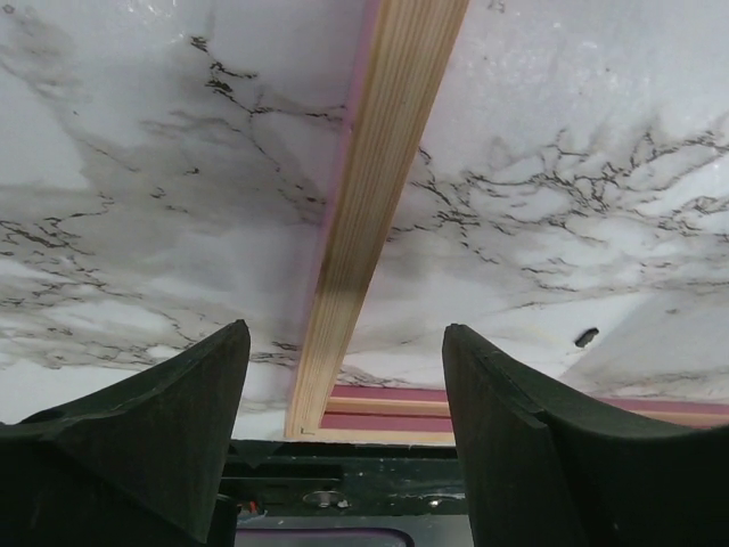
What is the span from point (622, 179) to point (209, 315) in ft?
0.491

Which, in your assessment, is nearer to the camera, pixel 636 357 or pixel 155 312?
pixel 155 312

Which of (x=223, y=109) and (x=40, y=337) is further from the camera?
(x=40, y=337)

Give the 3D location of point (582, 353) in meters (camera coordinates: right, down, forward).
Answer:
(0.102, 0.035, 0.209)

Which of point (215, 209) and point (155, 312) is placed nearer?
point (215, 209)

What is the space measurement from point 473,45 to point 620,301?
0.128m

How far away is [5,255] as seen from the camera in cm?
14.2

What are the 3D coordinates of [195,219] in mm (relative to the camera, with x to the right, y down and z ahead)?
(-52, -18, 136)

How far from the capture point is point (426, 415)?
23.0 cm

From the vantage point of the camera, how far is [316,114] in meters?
0.113

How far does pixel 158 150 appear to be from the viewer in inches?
4.63

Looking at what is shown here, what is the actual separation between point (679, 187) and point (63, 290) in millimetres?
208

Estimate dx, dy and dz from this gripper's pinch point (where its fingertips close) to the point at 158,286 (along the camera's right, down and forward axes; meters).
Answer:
(-0.067, -0.016, 0.008)

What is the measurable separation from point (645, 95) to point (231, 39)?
103 mm

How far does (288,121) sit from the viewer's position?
114 mm

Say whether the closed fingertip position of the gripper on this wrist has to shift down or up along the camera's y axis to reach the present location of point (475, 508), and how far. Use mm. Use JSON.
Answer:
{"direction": "down", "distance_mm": 32}

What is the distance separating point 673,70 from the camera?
10.9cm

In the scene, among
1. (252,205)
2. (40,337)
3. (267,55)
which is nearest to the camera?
(267,55)

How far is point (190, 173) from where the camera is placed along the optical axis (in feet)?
0.406

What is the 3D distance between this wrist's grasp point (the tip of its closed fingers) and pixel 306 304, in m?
0.028

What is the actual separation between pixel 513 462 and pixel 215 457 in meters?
0.068

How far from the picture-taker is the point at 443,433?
0.764 ft

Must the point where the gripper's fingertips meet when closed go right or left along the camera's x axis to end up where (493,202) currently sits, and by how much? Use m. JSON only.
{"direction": "right", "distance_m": 0.045}

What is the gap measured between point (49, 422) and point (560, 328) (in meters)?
0.182

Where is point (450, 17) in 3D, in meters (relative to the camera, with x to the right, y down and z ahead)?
(0.017, -0.053, 0.090)

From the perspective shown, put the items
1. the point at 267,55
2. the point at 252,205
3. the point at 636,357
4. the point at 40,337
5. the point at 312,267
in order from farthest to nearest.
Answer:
the point at 636,357 > the point at 40,337 > the point at 312,267 > the point at 252,205 > the point at 267,55

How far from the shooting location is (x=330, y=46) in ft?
0.330
